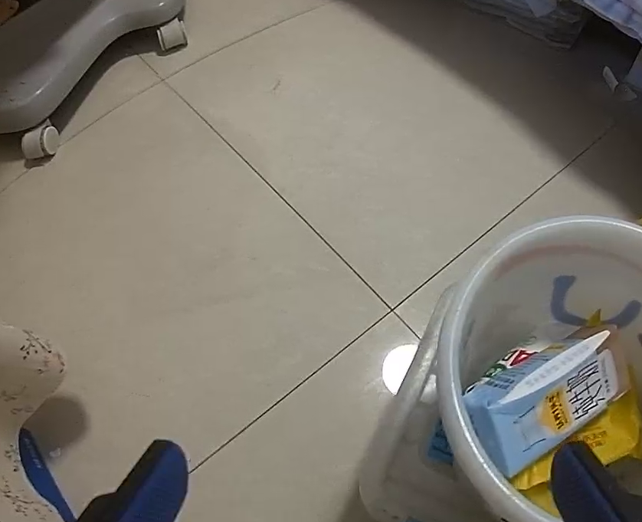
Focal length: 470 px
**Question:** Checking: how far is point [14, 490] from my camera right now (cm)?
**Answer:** 34.3

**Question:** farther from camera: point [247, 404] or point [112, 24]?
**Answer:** point [112, 24]

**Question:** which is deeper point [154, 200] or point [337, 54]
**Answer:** point [337, 54]

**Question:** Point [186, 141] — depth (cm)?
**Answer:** 69.8

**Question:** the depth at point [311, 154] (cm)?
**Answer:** 67.1

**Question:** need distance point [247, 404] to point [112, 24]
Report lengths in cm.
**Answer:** 73.1

